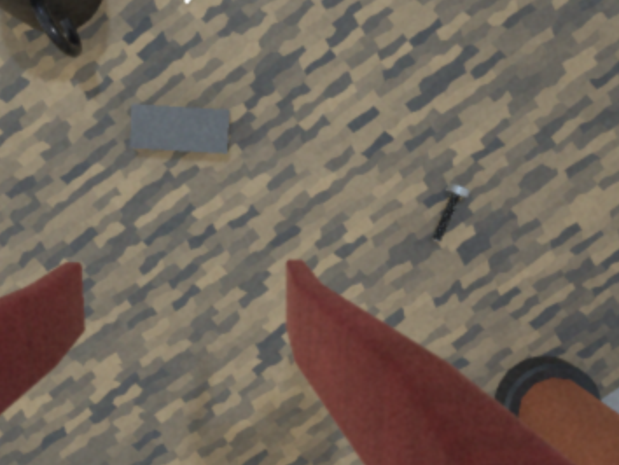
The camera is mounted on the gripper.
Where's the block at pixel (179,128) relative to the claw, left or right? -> Left.
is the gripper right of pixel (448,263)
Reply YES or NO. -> NO.
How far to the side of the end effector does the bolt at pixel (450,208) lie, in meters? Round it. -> Right 0.21 meters.
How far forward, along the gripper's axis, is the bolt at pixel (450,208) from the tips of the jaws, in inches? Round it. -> 11 inches.
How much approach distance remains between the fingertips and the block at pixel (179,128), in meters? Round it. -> 0.28 meters.
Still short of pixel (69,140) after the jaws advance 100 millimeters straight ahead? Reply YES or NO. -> YES.
